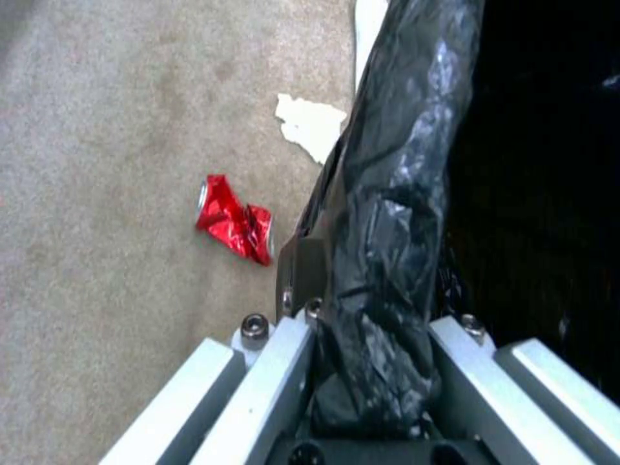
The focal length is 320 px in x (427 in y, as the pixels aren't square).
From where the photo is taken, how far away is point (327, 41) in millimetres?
608

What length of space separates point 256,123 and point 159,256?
21.7cm

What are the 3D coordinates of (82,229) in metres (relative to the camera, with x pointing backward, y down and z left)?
(-0.410, 0.000, 0.299)

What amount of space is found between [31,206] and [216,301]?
246 mm

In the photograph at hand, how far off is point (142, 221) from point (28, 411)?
0.202 m

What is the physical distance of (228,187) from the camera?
45.1 cm

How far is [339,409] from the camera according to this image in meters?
0.071

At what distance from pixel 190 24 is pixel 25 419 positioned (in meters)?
0.465

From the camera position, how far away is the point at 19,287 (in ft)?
1.235

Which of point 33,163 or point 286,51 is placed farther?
point 286,51

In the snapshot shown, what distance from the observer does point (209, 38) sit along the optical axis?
0.529 metres

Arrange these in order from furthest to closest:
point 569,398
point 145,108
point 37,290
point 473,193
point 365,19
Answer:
point 365,19 → point 145,108 → point 37,290 → point 473,193 → point 569,398

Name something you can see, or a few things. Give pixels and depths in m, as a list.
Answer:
- crushed red can (236, 220): 0.448 m

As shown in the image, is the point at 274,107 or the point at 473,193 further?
the point at 274,107

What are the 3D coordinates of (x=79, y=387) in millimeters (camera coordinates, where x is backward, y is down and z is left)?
(-373, 142, 277)

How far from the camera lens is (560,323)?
19.7 cm

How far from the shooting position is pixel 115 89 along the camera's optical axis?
462mm

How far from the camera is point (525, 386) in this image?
7.4 cm
